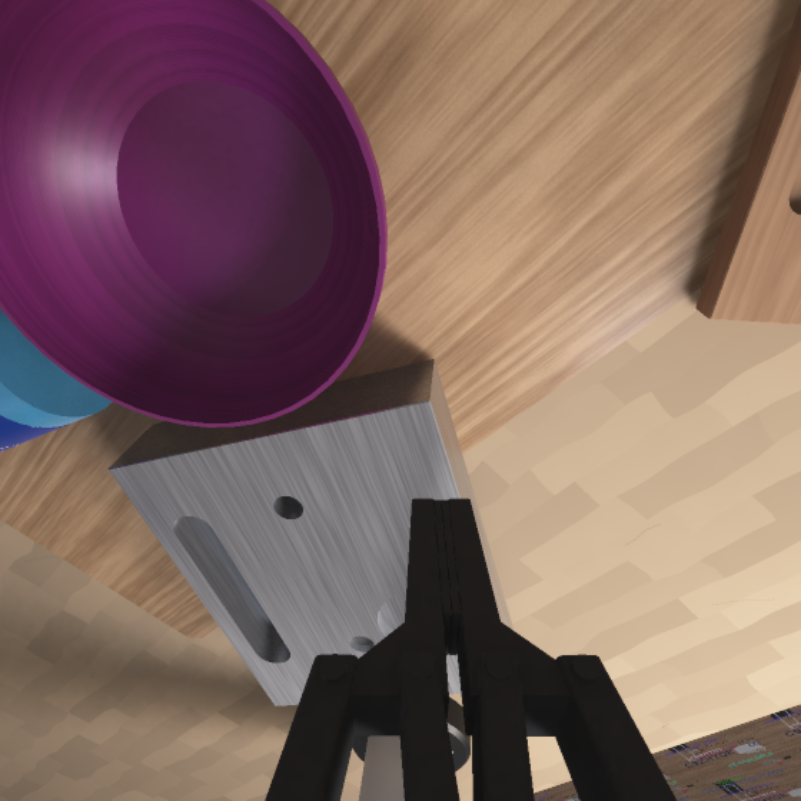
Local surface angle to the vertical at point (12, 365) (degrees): 0°
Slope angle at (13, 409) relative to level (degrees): 24°
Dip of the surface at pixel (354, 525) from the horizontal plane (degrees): 0°
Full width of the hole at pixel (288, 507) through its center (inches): 0.6 inches
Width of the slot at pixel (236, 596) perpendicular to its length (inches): 0.8 inches
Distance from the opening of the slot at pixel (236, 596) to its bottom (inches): 0.8 inches
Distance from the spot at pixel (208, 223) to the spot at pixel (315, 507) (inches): 5.1 inches
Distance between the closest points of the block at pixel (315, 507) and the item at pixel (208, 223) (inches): 0.5 inches
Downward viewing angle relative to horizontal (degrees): 60°
